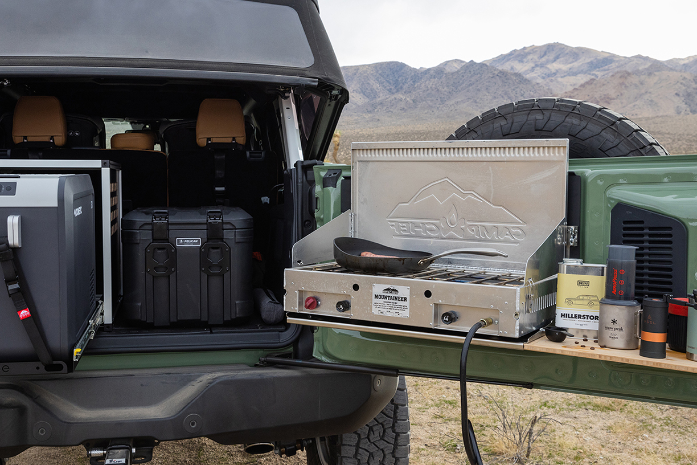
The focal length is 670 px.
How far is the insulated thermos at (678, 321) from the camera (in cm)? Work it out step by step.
Edges: (678, 298), (676, 350)
True size parallel to the image plane ~ 14.4 cm
Size in pixels = sqrt((678 - 676)**2 + (350 - 298)**2) = 52 px
Depth = focal length * true size / size in pixels = 670 * 14.4 / 52 = 185.5 cm
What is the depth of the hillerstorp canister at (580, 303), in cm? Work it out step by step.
Edges: (580, 260), (574, 336)
True size parallel to the image plane ~ 22.5 cm
Size in pixels = sqrt((580 - 574)**2 + (336 - 260)**2) = 76 px
Depth = focal length * true size / size in pixels = 670 * 22.5 / 76 = 198.4 cm
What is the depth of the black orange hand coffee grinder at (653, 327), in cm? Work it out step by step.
Edges: (655, 298), (652, 358)
True size parallel to the image plane ~ 16.0 cm
Size in pixels = sqrt((655 - 652)**2 + (358 - 298)**2) = 60 px
Depth = focal length * true size / size in pixels = 670 * 16.0 / 60 = 178.7 cm
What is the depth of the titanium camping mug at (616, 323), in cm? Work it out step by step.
Edges: (618, 299), (618, 349)
True size parallel to the image plane ~ 13.7 cm
Size in pixels = 349 - 299 = 50 px
Depth = focal length * true size / size in pixels = 670 * 13.7 / 50 = 183.6 cm
